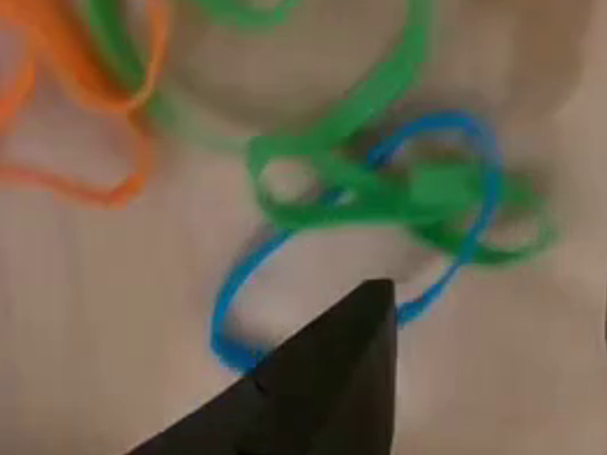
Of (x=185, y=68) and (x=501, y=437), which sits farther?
(x=501, y=437)

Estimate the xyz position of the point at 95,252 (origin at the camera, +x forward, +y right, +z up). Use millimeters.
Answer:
(160, -41, -5)

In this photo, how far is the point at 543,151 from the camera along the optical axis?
0.133 meters

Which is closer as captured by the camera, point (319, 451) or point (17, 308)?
point (319, 451)

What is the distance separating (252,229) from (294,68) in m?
0.036

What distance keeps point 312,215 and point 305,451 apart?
0.085 m

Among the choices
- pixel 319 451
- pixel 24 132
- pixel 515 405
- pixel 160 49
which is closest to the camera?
pixel 319 451

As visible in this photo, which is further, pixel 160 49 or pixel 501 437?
pixel 501 437

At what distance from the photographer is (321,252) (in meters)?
0.152

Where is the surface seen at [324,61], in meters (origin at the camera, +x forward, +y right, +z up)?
(0.130, 0.004, 0.029)

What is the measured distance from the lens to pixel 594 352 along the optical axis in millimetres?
158

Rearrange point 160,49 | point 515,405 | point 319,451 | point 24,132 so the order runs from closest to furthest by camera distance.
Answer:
point 319,451 → point 160,49 → point 24,132 → point 515,405

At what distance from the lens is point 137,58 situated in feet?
0.425

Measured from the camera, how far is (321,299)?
0.159 m

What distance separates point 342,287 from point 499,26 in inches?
2.48

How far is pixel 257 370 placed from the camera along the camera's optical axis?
7.8 cm

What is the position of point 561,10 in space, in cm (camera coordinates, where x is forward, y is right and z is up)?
(11.8, 4.3, 3.6)

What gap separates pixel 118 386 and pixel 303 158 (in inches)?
2.99

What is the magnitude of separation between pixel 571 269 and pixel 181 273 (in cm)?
8.0

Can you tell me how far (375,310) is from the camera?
9.3cm

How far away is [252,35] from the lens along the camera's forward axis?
12.9cm

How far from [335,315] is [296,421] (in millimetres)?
27

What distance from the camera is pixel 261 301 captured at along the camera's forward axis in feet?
0.530
